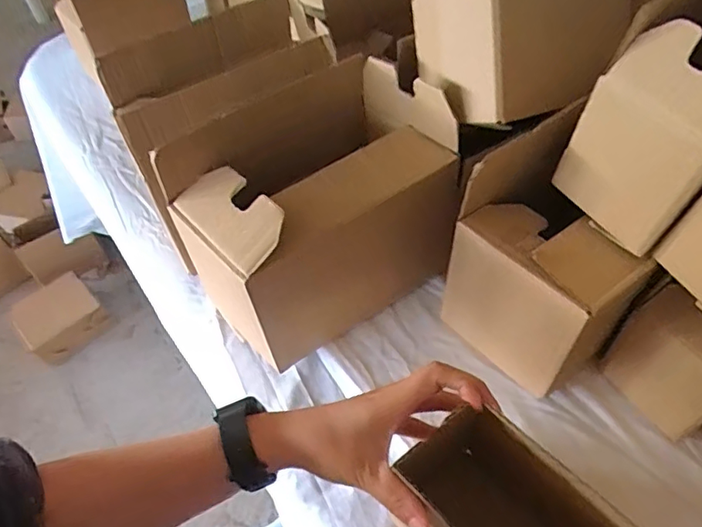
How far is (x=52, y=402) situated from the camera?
125.7 centimetres

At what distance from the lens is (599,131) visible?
0.404 meters

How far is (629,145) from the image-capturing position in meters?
0.390

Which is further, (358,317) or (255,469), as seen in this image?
(358,317)

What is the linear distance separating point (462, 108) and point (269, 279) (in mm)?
231

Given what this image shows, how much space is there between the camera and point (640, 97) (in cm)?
36.9

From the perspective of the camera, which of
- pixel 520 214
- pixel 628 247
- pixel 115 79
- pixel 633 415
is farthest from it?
pixel 115 79

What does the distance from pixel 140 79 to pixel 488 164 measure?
0.404m

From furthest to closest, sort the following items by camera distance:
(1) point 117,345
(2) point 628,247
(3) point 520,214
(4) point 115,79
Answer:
(1) point 117,345
(4) point 115,79
(3) point 520,214
(2) point 628,247

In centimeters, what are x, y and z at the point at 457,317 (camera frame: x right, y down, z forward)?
(10.7, 5.5, 54.8)

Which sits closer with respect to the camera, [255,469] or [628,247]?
[255,469]

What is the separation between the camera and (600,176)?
423mm

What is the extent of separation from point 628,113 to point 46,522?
0.474 metres

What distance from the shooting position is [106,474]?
35.6cm

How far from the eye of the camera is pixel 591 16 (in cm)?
57.3

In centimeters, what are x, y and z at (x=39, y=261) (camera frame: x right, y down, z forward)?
(-78.6, -0.5, 132.8)

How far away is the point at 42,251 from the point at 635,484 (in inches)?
51.97

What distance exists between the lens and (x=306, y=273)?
47.2 cm

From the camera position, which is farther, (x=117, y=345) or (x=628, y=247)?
(x=117, y=345)

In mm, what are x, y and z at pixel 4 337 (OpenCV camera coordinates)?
(-816, 174, 1237)

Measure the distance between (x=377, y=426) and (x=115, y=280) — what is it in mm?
1202

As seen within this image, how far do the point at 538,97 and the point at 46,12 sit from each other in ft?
6.185

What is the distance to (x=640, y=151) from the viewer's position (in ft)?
1.263
